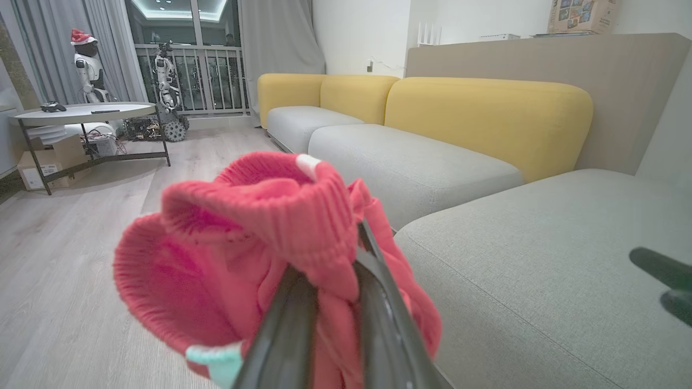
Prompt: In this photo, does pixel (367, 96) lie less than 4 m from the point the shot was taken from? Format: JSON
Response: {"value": true}

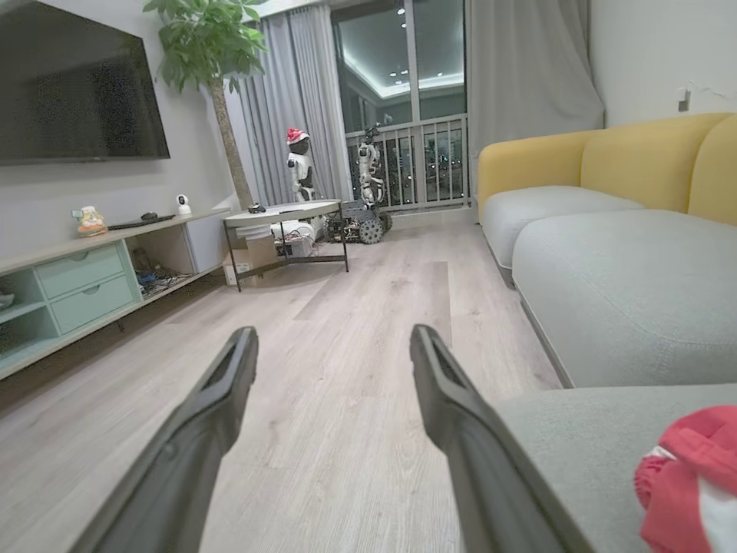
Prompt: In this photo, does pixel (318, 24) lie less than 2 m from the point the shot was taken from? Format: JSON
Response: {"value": false}

